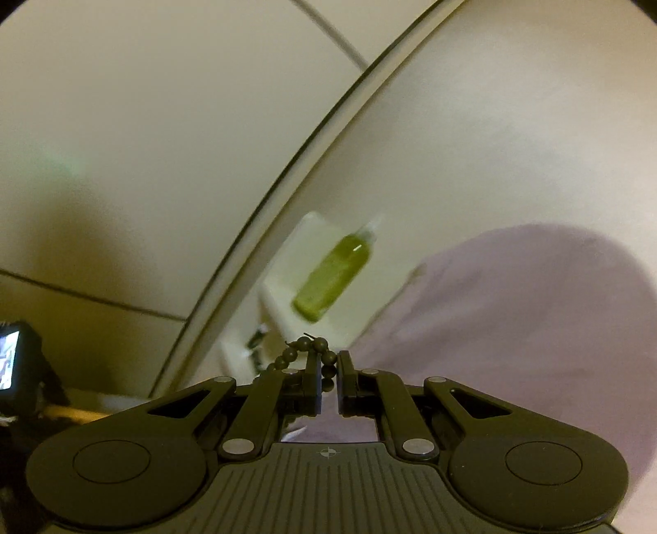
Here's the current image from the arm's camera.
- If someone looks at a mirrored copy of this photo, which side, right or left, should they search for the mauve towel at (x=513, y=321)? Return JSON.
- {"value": "left"}
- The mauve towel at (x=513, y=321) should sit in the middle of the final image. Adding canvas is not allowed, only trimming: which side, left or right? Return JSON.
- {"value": "left"}
